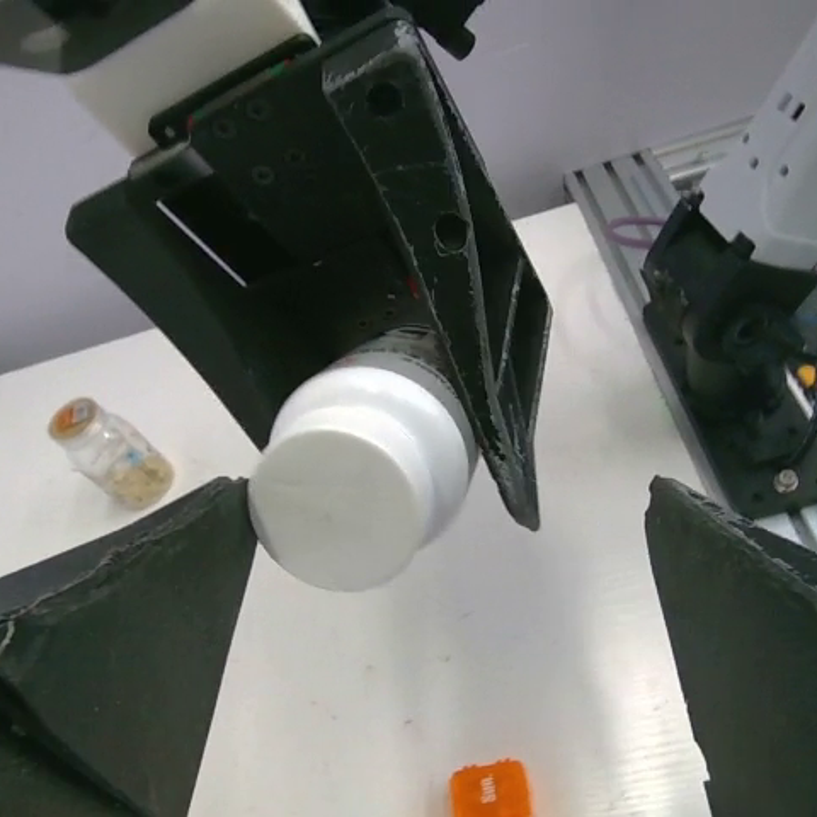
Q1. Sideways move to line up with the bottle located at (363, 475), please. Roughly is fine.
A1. For the bottle located at (363, 475): 2 centimetres left.

